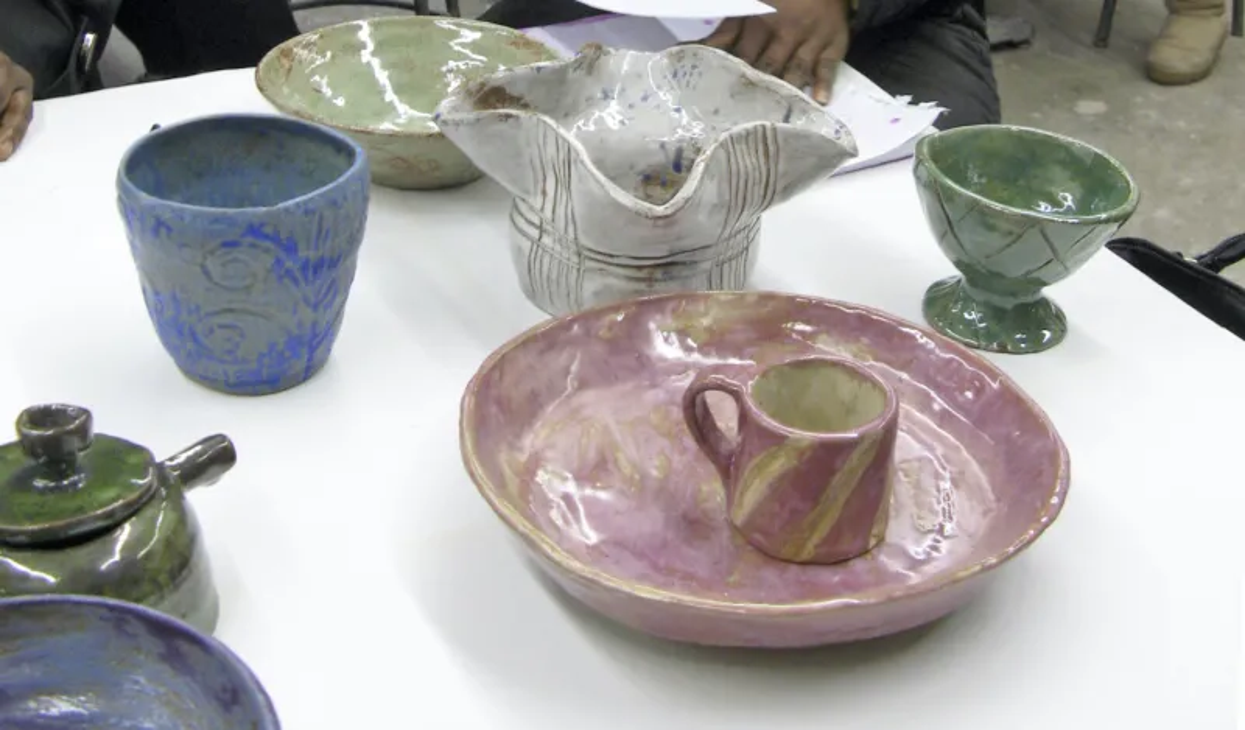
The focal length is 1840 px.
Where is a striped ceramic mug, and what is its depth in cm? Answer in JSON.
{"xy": [803, 456], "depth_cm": 86.7}
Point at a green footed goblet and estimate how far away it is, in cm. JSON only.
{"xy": [1013, 228], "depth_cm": 104.5}
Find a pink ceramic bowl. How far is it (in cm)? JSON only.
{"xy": [666, 498], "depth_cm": 93.6}
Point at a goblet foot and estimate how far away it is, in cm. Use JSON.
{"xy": [993, 319], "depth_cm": 110.0}
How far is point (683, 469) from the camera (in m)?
0.956
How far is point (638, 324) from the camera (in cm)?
102.5
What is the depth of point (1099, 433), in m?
1.028
